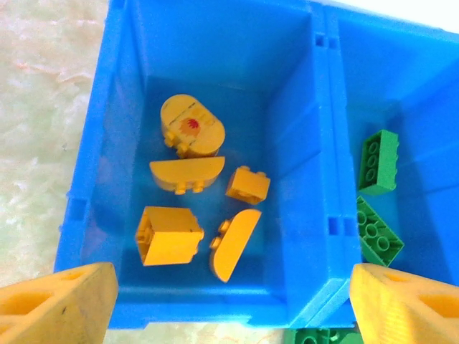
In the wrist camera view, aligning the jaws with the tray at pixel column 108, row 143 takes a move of seventy-seven millimetres to the left and four millimetres up.
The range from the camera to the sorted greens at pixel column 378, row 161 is two hundred eighty-six millimetres.
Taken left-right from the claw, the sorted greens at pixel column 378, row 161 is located one hundred forty-seven millimetres to the right.
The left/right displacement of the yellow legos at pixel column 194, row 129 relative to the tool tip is thirty-five millimetres to the left.
